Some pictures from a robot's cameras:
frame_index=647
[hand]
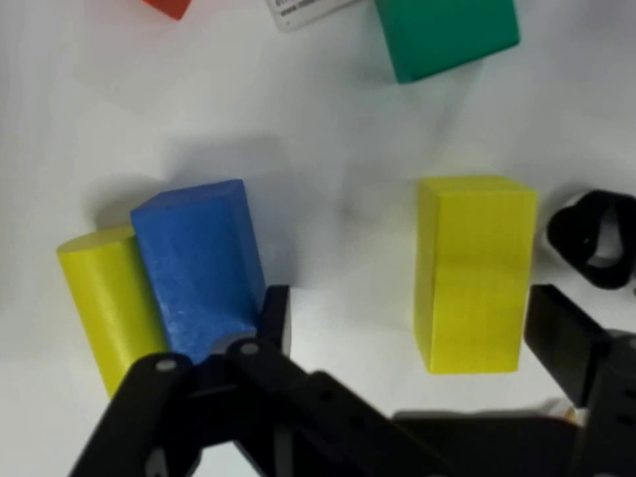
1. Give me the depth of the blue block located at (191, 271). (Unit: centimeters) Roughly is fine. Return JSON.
{"value_cm": 14}
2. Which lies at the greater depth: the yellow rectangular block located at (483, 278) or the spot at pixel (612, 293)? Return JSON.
{"value": "spot at pixel (612, 293)"}
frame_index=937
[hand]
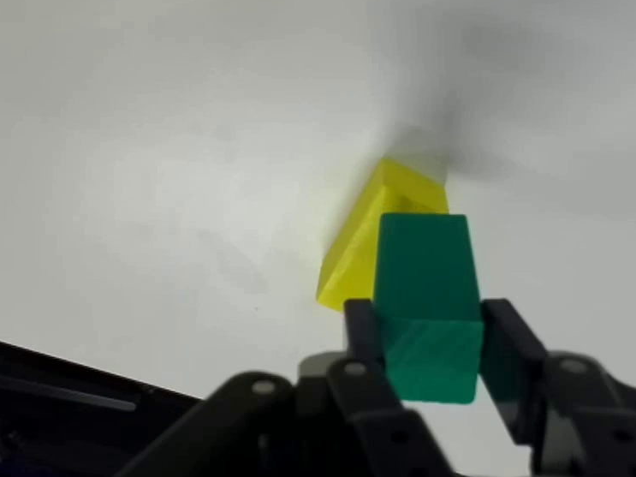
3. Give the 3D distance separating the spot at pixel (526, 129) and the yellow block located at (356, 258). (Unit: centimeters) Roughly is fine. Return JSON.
{"value_cm": 8}
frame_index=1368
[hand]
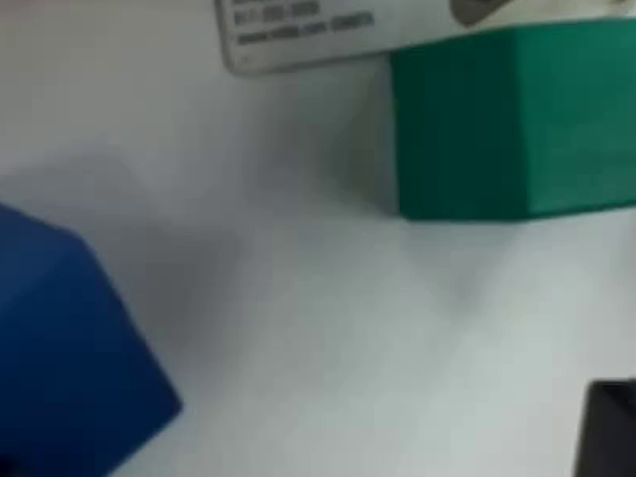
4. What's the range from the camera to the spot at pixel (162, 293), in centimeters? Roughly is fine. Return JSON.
{"value_cm": 18}
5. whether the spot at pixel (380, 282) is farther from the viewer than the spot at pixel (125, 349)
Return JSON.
{"value": true}
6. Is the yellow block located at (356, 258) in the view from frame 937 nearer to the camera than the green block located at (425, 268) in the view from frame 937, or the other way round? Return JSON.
{"value": "green block"}
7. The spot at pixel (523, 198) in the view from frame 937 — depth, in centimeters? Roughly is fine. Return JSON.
{"value_cm": 26}
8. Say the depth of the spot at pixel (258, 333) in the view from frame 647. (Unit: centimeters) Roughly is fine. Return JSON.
{"value_cm": 13}
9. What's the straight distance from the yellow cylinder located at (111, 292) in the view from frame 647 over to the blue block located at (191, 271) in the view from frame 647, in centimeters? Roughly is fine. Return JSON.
{"value_cm": 3}
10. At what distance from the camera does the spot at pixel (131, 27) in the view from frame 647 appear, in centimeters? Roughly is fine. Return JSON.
{"value_cm": 15}
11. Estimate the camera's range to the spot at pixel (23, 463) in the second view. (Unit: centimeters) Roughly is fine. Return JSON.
{"value_cm": 145}
